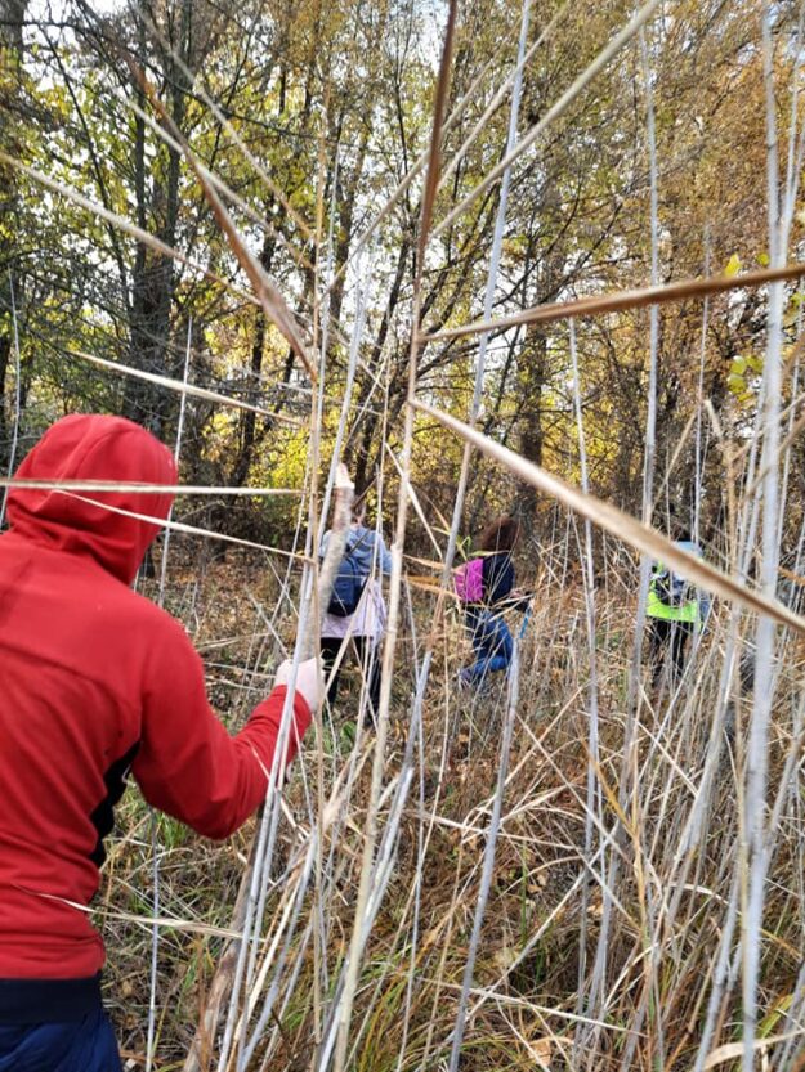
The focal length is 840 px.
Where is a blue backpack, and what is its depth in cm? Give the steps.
Pixel: (347, 586)
Opposite edges: (340, 617), (359, 541)
Span in the image = √((359 - 340)² + (617 - 541)²) = 78 px
Physical span ≈ 35.1 cm
Depth = focal length · physical span / span in the image = 840 · 35.1 / 78 = 378.0 cm
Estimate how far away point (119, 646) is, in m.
1.418
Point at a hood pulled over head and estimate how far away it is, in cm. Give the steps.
Pixel: (92, 517)
Opposite edges: (8, 514), (175, 469)
Span in the image = √((175 - 8)² + (514 - 469)²) = 173 px
Physical span ≈ 30.4 cm
Depth = focal length · physical span / span in the image = 840 · 30.4 / 173 = 147.6 cm
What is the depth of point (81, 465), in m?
1.437
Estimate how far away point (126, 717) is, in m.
1.422
